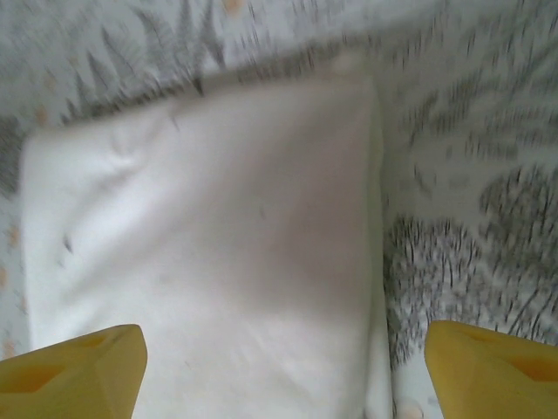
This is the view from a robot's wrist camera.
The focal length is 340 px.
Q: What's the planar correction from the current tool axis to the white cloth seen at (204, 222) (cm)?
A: Left: 3.2 centimetres / up: 0.8 centimetres.
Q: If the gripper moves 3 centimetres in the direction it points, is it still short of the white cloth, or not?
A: Yes.
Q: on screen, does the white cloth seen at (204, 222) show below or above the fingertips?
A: Above.
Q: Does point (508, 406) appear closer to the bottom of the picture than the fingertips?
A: Yes.
